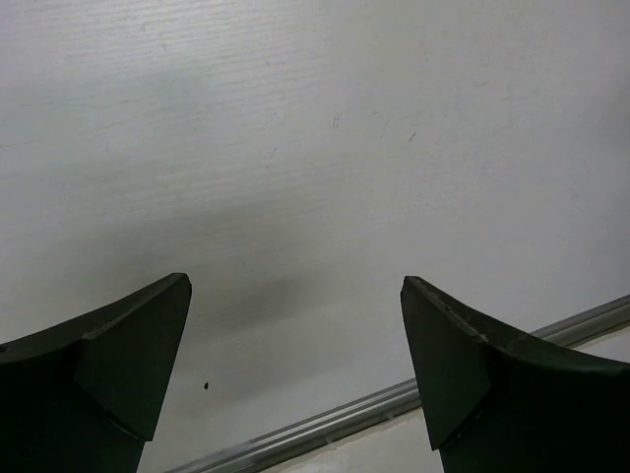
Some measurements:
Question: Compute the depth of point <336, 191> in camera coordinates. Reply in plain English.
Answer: Roughly 9.2 in from the viewpoint.

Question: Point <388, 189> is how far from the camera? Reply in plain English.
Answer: 9.6 in, roughly.

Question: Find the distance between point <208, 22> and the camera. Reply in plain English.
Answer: I'd estimate 7.3 in.

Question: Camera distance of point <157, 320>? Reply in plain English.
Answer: The depth is 4.7 in.

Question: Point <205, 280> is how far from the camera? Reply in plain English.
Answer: Maybe 8.9 in.

